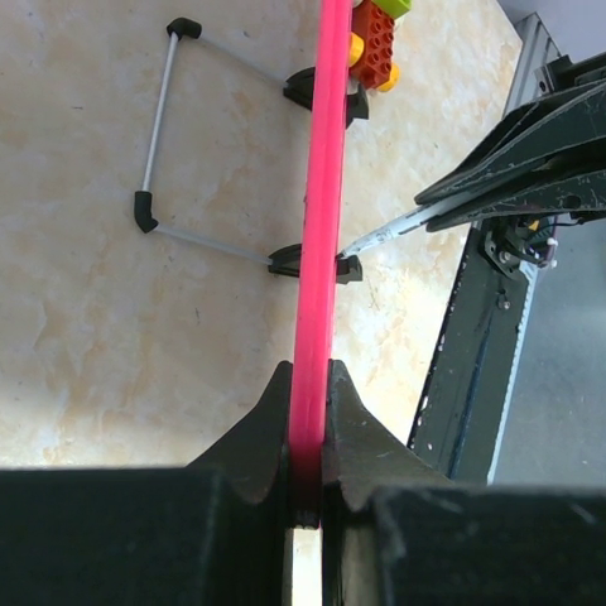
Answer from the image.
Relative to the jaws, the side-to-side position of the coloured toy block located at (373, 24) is 0.05 m right.
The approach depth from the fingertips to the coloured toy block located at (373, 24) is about 0.41 m.
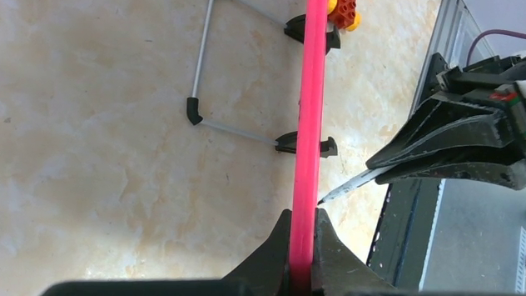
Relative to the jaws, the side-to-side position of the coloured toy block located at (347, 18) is 0.06 m right.
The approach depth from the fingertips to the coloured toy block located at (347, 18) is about 0.38 m.
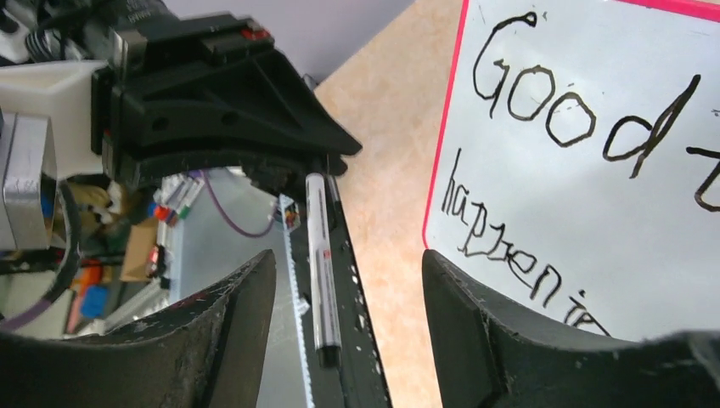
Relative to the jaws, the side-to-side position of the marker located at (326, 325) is 0.01 m left.
